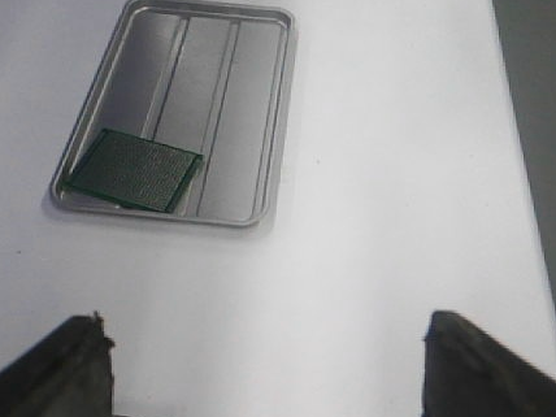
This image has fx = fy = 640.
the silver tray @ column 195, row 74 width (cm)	14.8
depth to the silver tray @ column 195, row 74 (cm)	50.6
